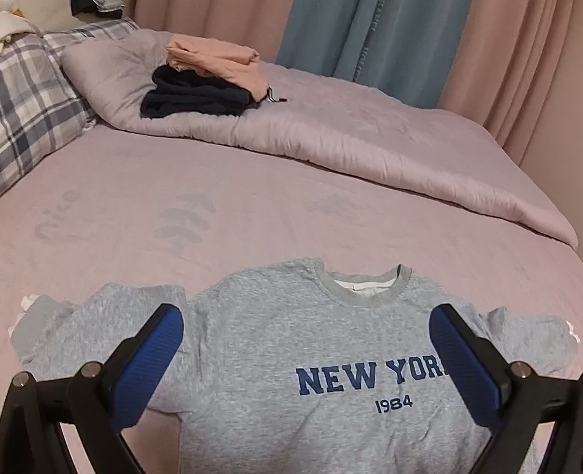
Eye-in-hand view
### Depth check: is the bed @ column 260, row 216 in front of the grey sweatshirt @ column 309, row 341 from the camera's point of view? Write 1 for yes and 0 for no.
0

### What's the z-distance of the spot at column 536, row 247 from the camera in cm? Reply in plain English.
Looks like 61.6 cm.

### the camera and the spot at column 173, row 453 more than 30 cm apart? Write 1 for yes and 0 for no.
0

